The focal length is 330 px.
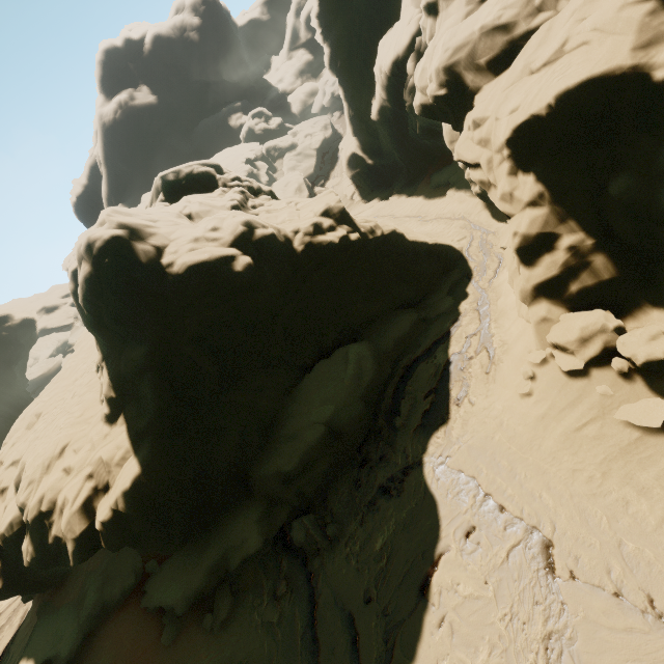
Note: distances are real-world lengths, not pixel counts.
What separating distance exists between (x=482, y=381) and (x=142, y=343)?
11811 millimetres

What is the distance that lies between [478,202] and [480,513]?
19730mm

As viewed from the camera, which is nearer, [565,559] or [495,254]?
[565,559]

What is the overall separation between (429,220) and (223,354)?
2025 centimetres

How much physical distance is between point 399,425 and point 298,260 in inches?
297

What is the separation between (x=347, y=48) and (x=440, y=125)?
14.5 metres

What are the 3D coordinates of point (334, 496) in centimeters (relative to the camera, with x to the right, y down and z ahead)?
(9, 589, 1189)

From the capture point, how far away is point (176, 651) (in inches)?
433

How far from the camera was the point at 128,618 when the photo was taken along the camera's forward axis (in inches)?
485

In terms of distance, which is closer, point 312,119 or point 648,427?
point 648,427

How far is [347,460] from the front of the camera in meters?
12.7

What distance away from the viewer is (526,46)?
10.7m

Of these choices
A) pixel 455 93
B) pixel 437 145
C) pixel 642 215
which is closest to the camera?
pixel 642 215

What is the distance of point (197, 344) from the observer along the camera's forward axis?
1231 cm

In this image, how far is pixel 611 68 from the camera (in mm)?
8281

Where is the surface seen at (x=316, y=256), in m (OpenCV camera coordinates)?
(-0.62, -3.11, 13.73)

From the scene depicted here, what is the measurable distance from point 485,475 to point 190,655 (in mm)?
11070

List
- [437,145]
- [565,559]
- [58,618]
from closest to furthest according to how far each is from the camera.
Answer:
1. [565,559]
2. [58,618]
3. [437,145]

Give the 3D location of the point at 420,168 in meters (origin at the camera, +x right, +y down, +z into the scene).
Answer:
(8.86, -16.32, 33.16)

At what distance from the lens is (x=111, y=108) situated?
68.0 meters

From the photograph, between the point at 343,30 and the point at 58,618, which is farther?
the point at 343,30

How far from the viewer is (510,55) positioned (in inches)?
446

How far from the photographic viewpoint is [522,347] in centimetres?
1105
